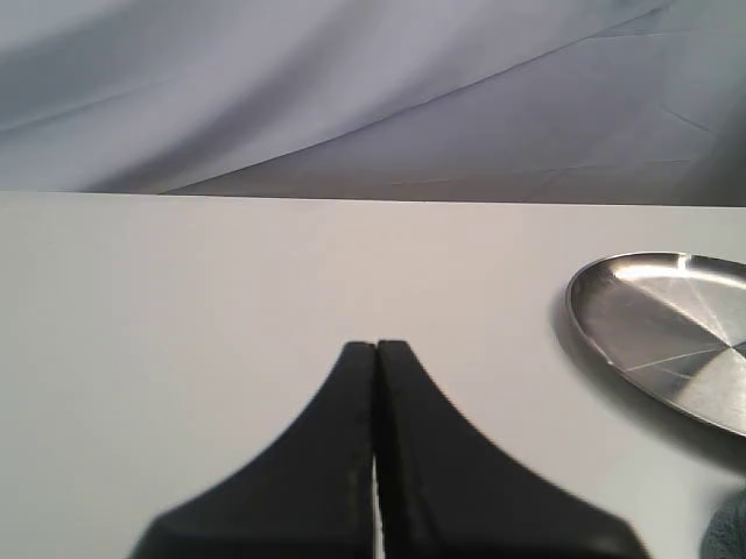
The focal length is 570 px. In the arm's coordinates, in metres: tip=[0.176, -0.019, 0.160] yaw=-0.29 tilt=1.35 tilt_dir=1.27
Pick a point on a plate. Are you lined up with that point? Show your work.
Plate: at (671, 332)
Spot straight below the gripper: below the image
Error right in the image ≈ 0.252 m
Error up in the image ≈ 0.269 m
Image right, in the arm's axes = (cos(yaw), sin(yaw)) = (cos(-0.29), sin(-0.29)) = (0.958, -0.286)
Image up, in the arm's axes = (-sin(yaw), cos(yaw)) = (0.286, 0.958)
Move = error right * image right + error up * image up = 0.252 * (0.958, -0.286) + 0.269 * (0.286, 0.958) = (0.318, 0.186) m
New position = tip + move = (0.176, -0.019) + (0.318, 0.186) = (0.494, 0.167) m
Length of the move = sqrt(0.318^2 + 0.186^2) = 0.368 m
Lined up (within 0.02 m)? 0.368 >= 0.02, so no
